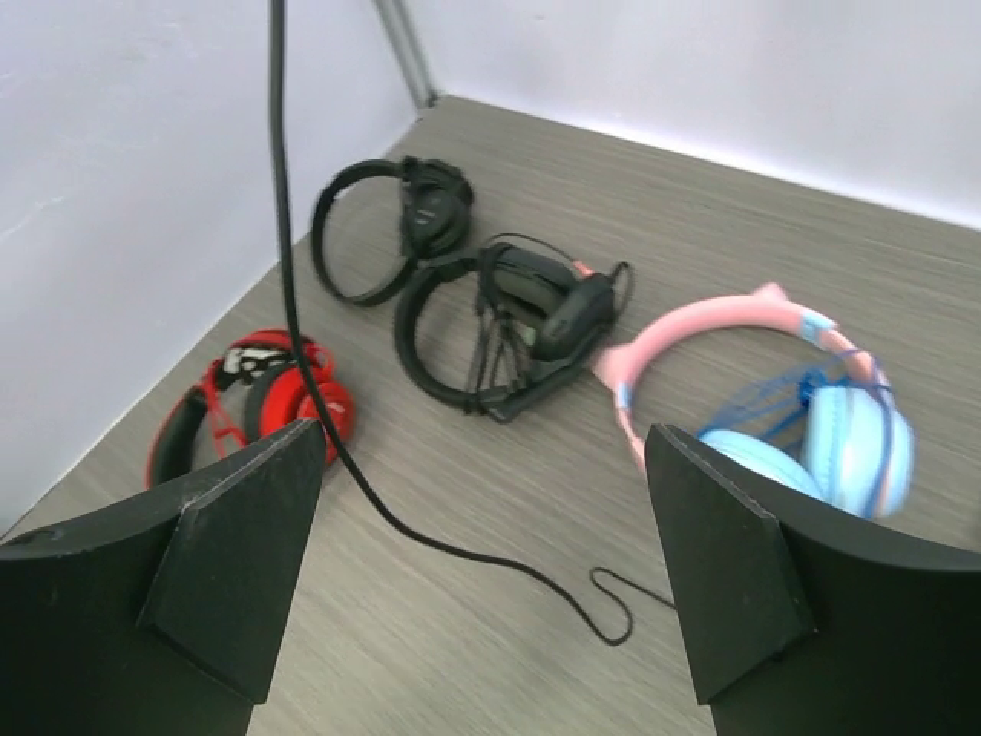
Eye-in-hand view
Fill the blank with left or right so the sentence is incorrect for the camera view: 'The gripper is not to the ___ of the headband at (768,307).'
Format: JSON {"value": "left"}
If your eyes travel up the frame, which of the headband or the earcup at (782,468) is the final one they meet? Format: JSON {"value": "the headband"}
If a tag for the gripper must sit beside it facing away from the headband, should it go on the gripper's right or left side? Format: JSON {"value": "left"}
In a right-to-left scan of the image, is the earcup met after or before the midpoint? Format: JSON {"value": "before"}
